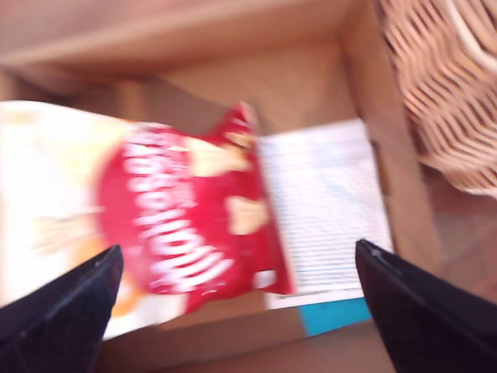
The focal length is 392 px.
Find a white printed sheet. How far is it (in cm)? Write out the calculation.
Location: (323, 208)
Edge pixels: (310, 128), (333, 300)
Span in the image = sqrt((333 - 310)^2 + (300 - 128)^2) = 174 px
Physical span: about 9.6 cm
Distance from the camera = focal length * physical span / span in the image = 392 * 9.6 / 174 = 21.6 cm
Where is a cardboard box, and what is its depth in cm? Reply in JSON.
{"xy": [306, 68], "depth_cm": 21.8}
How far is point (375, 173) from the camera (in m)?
0.214
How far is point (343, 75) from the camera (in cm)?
21.6
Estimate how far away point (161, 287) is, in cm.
17.2
